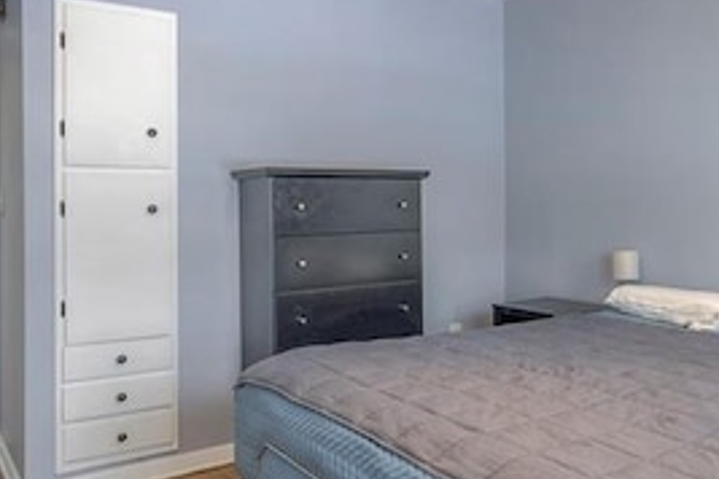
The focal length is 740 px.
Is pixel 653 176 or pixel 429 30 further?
pixel 429 30

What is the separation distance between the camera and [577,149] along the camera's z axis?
4.13 metres

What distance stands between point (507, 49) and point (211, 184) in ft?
6.86

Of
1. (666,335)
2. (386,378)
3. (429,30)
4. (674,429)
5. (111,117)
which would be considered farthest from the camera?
(429,30)

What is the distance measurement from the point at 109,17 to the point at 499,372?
2.42 m

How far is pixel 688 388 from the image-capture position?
204cm

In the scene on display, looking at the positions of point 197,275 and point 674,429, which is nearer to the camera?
point 674,429

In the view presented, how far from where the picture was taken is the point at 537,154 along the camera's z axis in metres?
4.43

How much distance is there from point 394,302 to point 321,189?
0.72 m

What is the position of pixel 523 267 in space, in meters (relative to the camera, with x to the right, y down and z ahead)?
(1.06, 0.17, 4.59)

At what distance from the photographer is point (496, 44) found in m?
4.68

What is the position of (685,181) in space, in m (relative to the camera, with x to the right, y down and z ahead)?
(1.64, -0.29, 3.48)

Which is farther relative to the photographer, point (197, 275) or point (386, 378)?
point (197, 275)

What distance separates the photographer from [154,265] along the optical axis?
3697mm

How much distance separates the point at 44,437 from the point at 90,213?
0.95 metres

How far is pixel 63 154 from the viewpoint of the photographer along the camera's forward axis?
3.47 metres

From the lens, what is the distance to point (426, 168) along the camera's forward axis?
445 cm

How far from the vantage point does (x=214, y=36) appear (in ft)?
12.4

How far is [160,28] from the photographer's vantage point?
12.0 ft

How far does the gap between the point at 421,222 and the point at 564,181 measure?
900mm

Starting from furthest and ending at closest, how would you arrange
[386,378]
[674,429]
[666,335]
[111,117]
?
[111,117] → [666,335] → [386,378] → [674,429]

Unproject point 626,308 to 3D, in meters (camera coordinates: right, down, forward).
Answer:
(1.25, 0.32, 3.31)

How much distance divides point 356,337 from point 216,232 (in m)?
0.86
